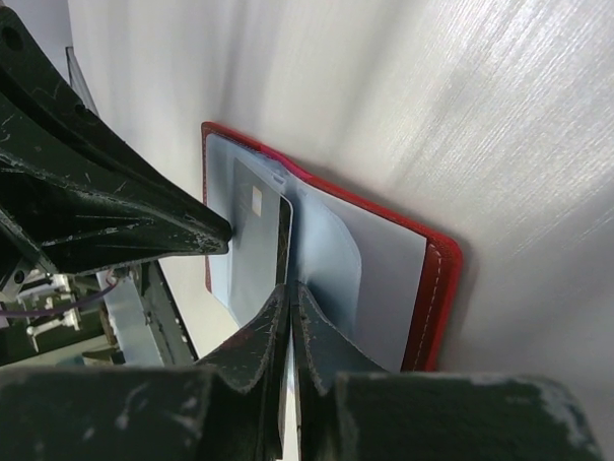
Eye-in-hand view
Next: pixel (x=25, y=20) or pixel (x=92, y=237), which is closer to the camera?
=> pixel (x=92, y=237)
From the camera's point of view, which is nearer: pixel (x=50, y=357) or pixel (x=184, y=364)?
=> pixel (x=184, y=364)
Which of the two, pixel (x=199, y=117) or pixel (x=241, y=36), is further from the camera?
=> pixel (x=199, y=117)
